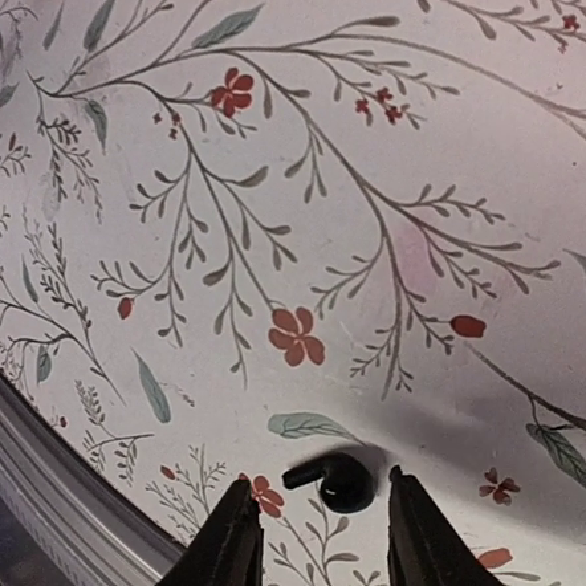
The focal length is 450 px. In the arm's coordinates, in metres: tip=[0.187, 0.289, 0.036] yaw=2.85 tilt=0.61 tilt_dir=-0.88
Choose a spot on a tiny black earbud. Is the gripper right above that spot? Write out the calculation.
Tiny black earbud: at (346, 489)
Going straight down, the gripper lands at: (374, 443)
Gap right in the picture ≈ -0.005 m
Gap up in the picture ≈ -0.013 m
Picture right, in the arm's axes = (cos(yaw), sin(yaw)) = (cos(2.85), sin(2.85)) = (-0.958, 0.287)
Picture up, in the arm's axes = (-sin(yaw), cos(yaw)) = (-0.287, -0.958)
Move = gap right × picture right + gap up × picture up = -0.005 × (-0.958, 0.287) + (-0.013) × (-0.287, -0.958) = (0.009, 0.011) m
New position = tip + move = (0.187, 0.289) + (0.009, 0.011) = (0.196, 0.300) m
Distance to move = √(0.009² + 0.011²) = 0.014 m
Lined up (within 0.02 m)? 0.014 < 0.02, so yes
